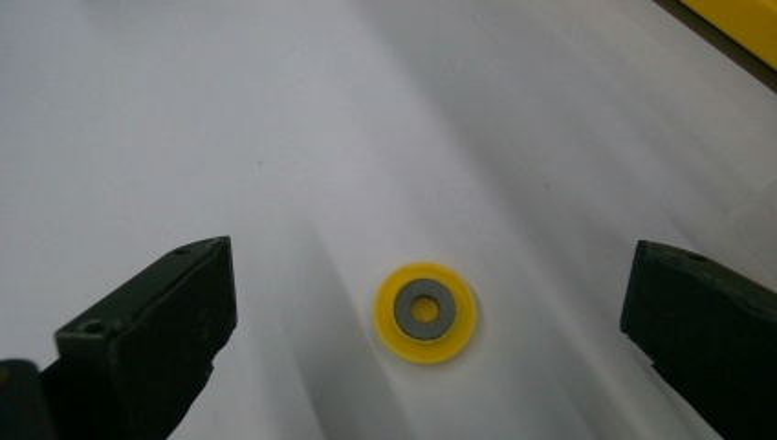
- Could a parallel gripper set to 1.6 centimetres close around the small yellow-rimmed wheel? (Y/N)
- N.
